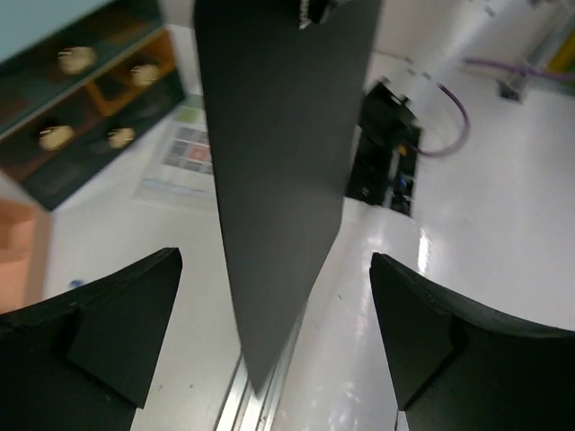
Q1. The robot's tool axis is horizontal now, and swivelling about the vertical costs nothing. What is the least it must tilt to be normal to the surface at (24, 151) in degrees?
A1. 0°

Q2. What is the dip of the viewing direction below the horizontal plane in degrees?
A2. 60°

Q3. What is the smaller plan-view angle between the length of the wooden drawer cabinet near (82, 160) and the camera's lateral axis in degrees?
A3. 55°

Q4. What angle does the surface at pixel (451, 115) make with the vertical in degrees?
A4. 90°

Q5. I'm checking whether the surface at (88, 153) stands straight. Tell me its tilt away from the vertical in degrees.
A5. 0°

